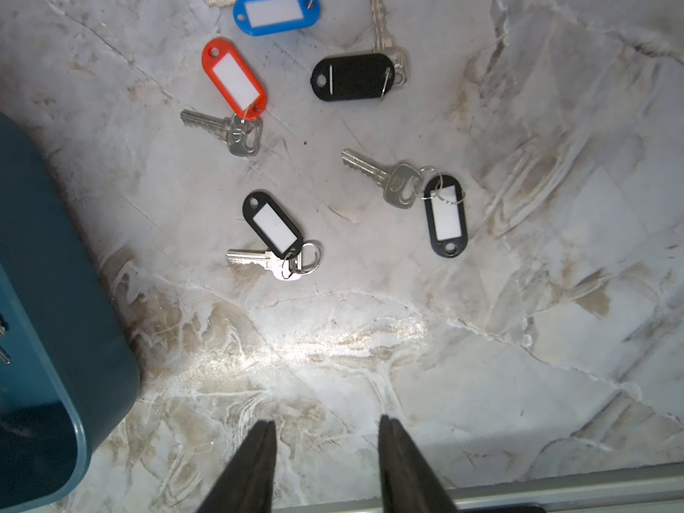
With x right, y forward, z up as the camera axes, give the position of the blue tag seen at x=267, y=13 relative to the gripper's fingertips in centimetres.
(-3.5, 7.3, 17.9)
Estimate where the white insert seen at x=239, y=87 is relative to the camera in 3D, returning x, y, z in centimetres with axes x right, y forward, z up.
(-5.4, 18.6, 10.0)
